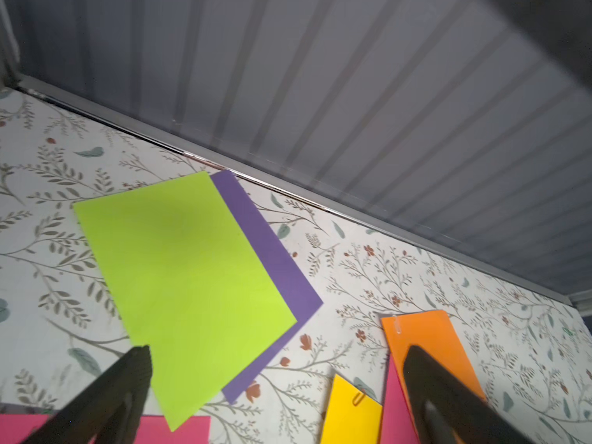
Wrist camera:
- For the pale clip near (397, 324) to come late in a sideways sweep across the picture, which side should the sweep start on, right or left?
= left
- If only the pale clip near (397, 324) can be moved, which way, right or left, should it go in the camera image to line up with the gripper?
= left
